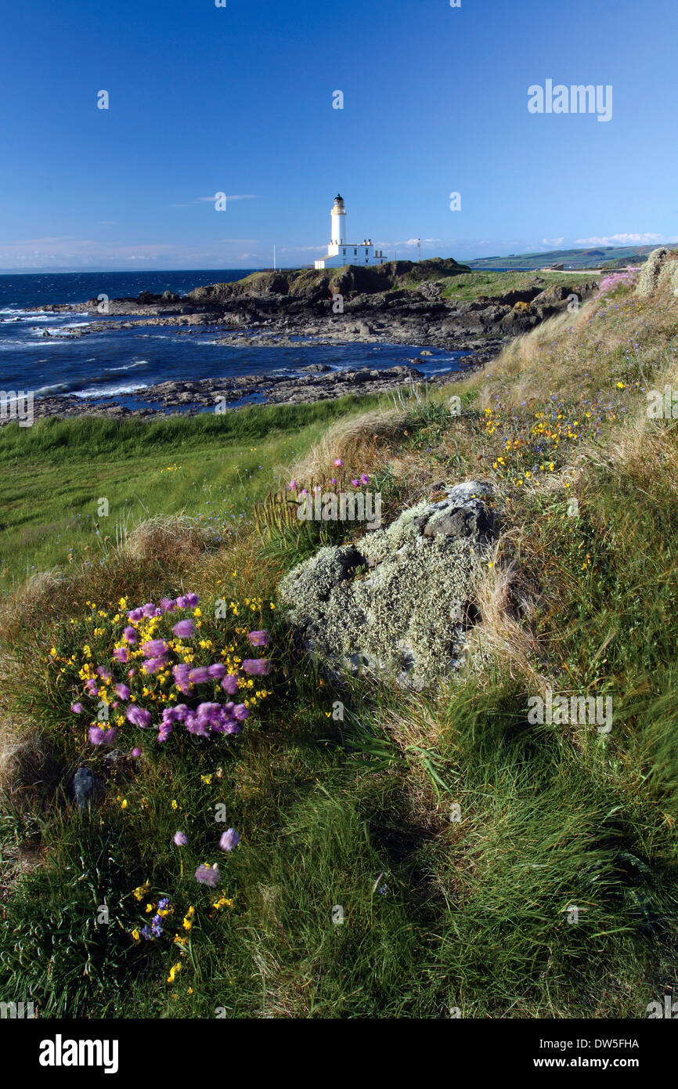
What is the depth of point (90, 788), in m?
3.150
